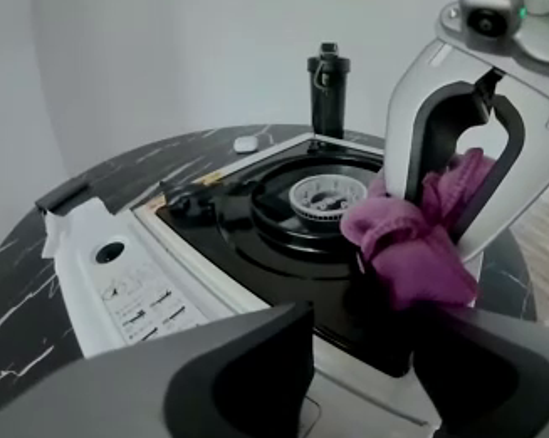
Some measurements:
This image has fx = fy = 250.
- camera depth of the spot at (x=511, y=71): 3 in
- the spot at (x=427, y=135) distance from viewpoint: 4 in
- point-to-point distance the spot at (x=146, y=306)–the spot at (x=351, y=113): 40 in
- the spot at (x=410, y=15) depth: 28 in
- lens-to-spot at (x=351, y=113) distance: 38 in
